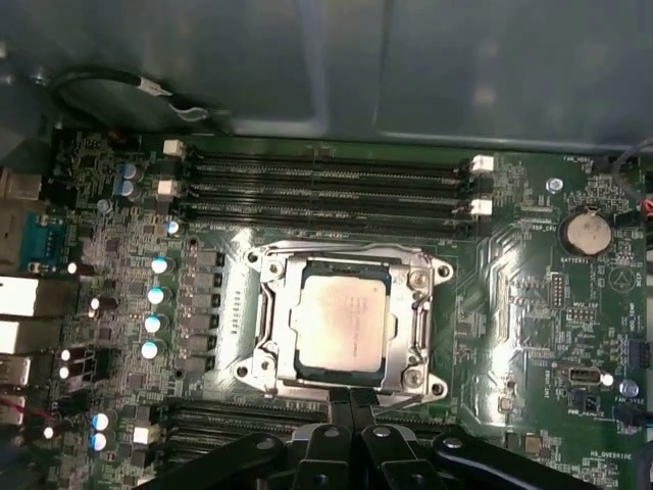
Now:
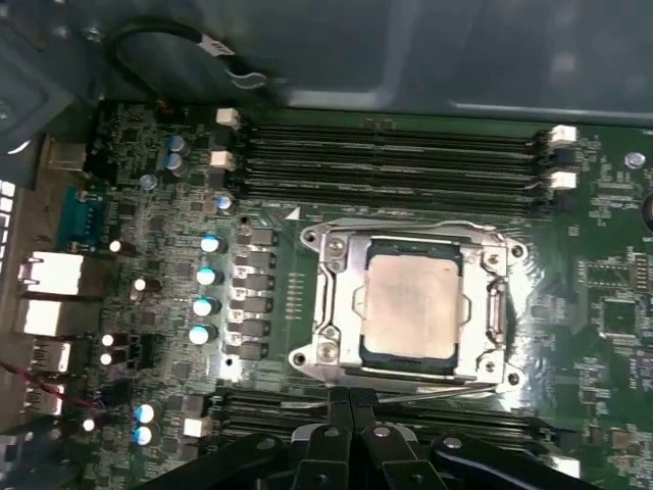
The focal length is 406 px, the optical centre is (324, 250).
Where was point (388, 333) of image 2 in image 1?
[321, 348]
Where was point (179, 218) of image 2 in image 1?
[133, 241]
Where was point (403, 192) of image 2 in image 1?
[339, 216]
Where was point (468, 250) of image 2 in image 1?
[396, 271]
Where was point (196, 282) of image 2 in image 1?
[148, 300]
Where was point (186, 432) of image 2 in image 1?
[135, 439]
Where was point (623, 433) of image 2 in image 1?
[536, 438]
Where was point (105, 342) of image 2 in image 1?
[63, 357]
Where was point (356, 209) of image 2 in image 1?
[296, 232]
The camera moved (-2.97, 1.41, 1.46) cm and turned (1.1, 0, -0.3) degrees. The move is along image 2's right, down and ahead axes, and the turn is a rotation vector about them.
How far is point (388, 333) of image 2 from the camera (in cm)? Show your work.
Same point in image 1: (321, 348)
Lens distortion: small
With the camera's turn undone = (321, 348) rotated by (-1.1, 0, 0.3) degrees = (320, 356)
Shift in x = 320 - 388 = -68 px
Pixels from centre = 320 - 324 = -4 px
Depth = (focal length * move right - pixels from centre * move ahead) / shift = (406 * (-2.97) - (-4) * 1.46) / (-68) = (-1205.82 - (-5.84)) / (-68) = -1199.98 / (-68) = 17.6 cm
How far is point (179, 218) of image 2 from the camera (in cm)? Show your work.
Same point in image 1: (133, 241)
Lens distortion: small
With the camera's turn undone = (133, 241) rotated by (-1.1, 0, 0.3) degrees = (133, 248)
Shift in x = 133 - 179 = -46 px
Pixels from centre = 133 - 324 = -191 px
Depth = (focal length * move right - pixels from centre * move ahead) / shift = (406 * (-2.97) - (-191) * 1.46) / (-46) = (-1205.82 - (-278.86)) / (-46) = -926.96 / (-46) = 20.2 cm
